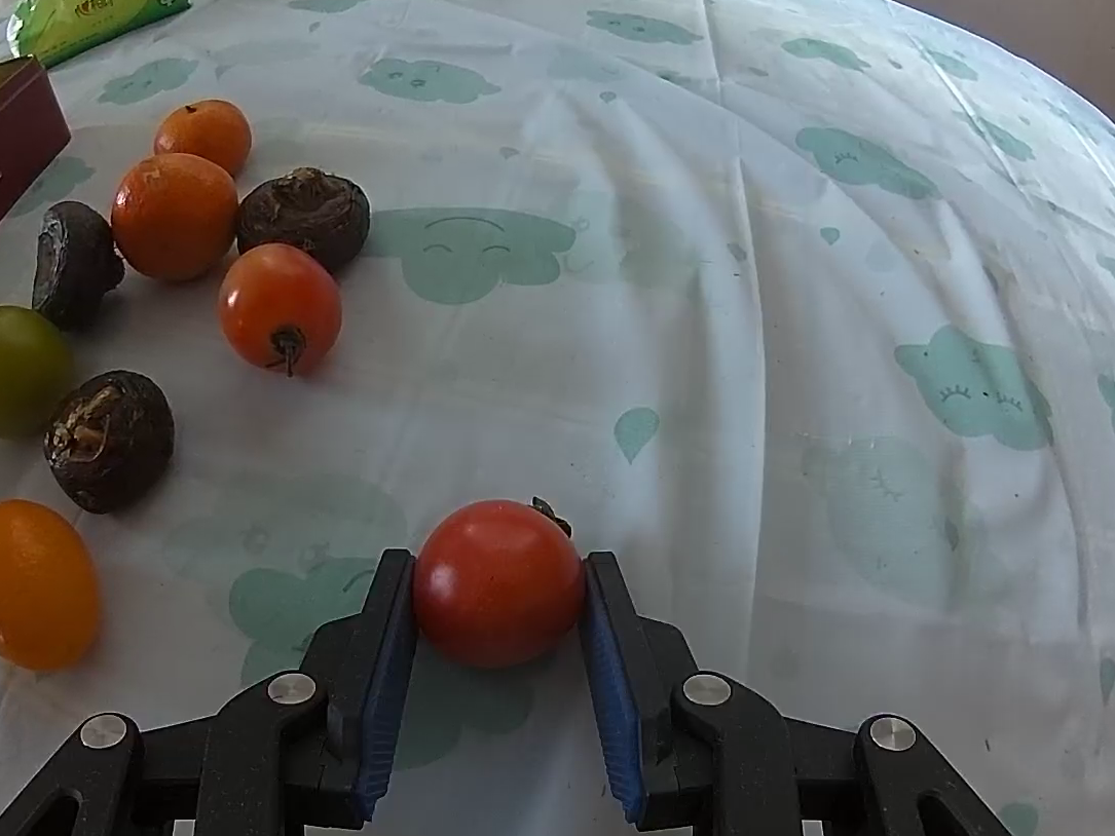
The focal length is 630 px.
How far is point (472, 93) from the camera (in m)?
0.25
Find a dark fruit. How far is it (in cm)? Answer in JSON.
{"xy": [112, 425], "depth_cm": 12.7}
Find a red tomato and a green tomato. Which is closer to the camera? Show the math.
Red tomato: at (500, 573), depth: about 10.4 cm
Green tomato: at (15, 370), depth: about 13.0 cm
Comparison: 10.4 < 13.0
Closer: red tomato
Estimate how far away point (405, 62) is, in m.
0.27
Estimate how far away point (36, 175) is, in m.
0.23
